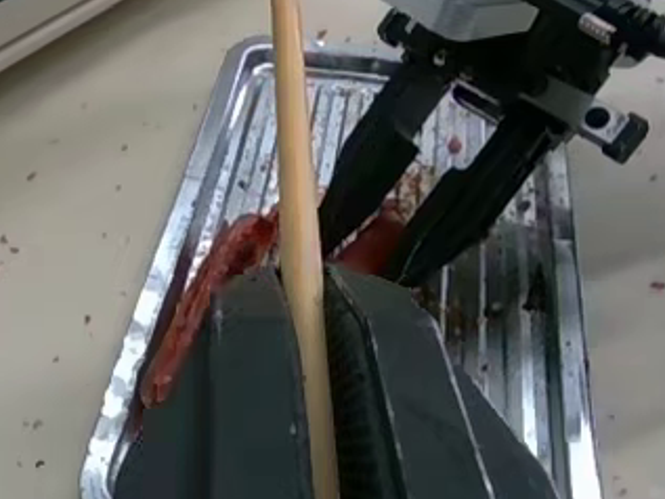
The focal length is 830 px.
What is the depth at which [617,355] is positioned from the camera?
250 mm

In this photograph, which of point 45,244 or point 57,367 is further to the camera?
point 45,244

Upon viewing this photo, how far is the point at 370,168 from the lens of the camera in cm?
25.1

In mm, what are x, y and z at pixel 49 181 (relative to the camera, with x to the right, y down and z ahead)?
(-113, -27, 317)

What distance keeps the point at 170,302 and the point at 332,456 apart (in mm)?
199

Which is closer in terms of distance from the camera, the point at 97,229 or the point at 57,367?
the point at 57,367

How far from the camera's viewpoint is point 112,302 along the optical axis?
272mm

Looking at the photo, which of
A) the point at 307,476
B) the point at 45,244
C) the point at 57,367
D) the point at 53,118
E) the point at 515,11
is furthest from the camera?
the point at 53,118

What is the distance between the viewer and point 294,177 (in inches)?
4.43

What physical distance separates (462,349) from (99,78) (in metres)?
0.212

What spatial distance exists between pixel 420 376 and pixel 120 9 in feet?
1.219

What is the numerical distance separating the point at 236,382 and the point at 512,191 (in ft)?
0.642

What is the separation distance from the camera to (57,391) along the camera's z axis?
24.6 cm

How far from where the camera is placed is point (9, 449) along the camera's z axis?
0.232 metres

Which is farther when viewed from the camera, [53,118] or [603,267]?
[53,118]

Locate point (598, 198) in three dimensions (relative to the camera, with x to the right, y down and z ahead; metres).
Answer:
(0.092, -0.018, 0.300)

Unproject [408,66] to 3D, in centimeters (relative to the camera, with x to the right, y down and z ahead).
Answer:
(2.1, -5.4, 24.6)

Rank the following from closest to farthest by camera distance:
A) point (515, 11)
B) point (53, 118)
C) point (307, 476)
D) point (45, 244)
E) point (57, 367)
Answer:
point (307, 476) → point (515, 11) → point (57, 367) → point (45, 244) → point (53, 118)

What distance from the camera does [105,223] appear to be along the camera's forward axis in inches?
11.81

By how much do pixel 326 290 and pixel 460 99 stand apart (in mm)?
185

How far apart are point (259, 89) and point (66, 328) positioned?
14.3 cm

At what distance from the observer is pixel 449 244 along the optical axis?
257 mm

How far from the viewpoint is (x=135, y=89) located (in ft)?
1.181
